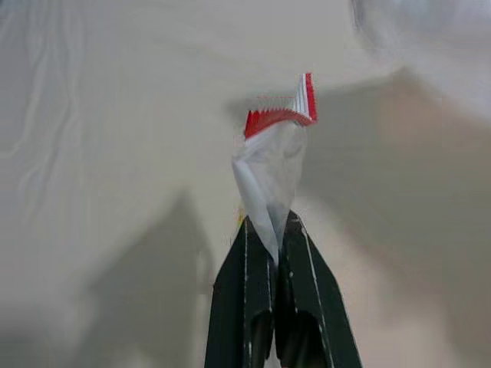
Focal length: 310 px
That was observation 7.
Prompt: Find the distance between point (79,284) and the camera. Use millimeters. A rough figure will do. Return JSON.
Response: {"estimate_mm": 221}

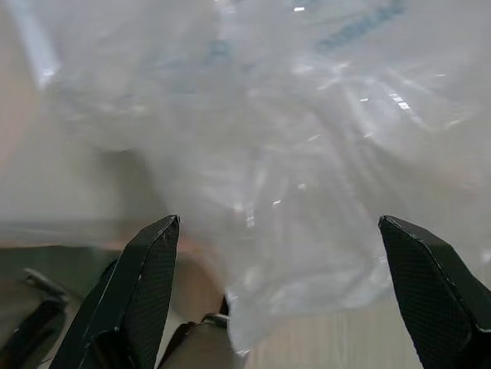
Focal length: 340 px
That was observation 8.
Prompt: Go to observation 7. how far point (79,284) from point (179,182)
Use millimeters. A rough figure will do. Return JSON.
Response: {"estimate_mm": 110}

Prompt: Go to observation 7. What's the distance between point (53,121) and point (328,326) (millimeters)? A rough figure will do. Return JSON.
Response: {"estimate_mm": 360}

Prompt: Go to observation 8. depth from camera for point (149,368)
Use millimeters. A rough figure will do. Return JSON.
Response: {"estimate_mm": 78}

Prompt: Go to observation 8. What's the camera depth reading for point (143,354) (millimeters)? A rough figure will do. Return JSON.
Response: {"estimate_mm": 75}

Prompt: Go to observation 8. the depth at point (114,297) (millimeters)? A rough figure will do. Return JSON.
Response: {"estimate_mm": 71}

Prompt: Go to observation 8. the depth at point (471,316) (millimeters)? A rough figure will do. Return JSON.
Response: {"estimate_mm": 65}

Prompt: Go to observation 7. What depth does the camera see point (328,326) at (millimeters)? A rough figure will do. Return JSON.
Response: {"estimate_mm": 61}

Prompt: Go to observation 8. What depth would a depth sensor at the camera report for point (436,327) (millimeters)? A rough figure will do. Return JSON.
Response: {"estimate_mm": 77}

